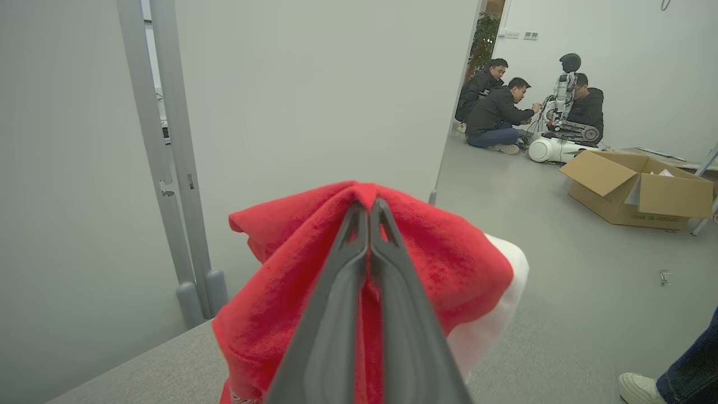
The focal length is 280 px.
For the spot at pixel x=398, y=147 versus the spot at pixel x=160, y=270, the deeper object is the spot at pixel x=398, y=147.
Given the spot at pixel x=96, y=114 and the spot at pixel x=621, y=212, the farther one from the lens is the spot at pixel x=621, y=212.
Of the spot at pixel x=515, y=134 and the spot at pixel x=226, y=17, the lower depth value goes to the spot at pixel x=226, y=17.
